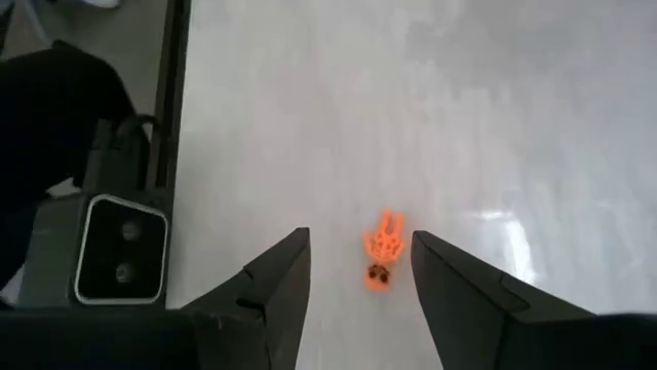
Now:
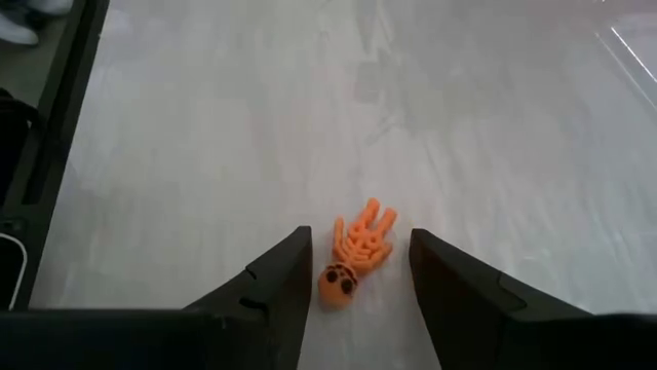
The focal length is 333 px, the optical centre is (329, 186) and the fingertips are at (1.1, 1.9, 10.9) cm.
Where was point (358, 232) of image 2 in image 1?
[381, 236]
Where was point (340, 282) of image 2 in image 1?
[379, 277]
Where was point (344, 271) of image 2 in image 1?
[380, 269]
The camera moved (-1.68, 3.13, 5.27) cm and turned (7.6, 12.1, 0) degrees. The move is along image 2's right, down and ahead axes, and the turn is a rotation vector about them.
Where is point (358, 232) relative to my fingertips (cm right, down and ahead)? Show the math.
Same point in image 1: (381, 236)
Lens distortion: small
With the camera's turn undone = (381, 236) rotated by (-7.6, -12.1, 0) degrees = (311, 282)
Shift in y = 282 - 232 = 50 px
Pixels from centre = 282 - 186 = 96 px
Depth = (focal length × move down - pixels from centre × move ahead) / shift = (333 × 3.13 - 96 × 5.27) / 50 = (1042.29 - 505.92) / 50 = 536.37 / 50 = 10.7 cm
Right of the camera = (x - centre x) × depth / focal length = (358 - 329) × 10.7 / 333 = 0.9 cm
Down from the camera = (y - centre y) × depth / focal length = (232 - 186) × 10.7 / 333 = 1.5 cm
Offset = (right, down, depth) - fingertips = (0.9, 1.5, 10.7) - (1.1, 1.9, 10.9) = (-0.2, -0.4, -0.2) cm
Would closing now pinch that exact spot? yes
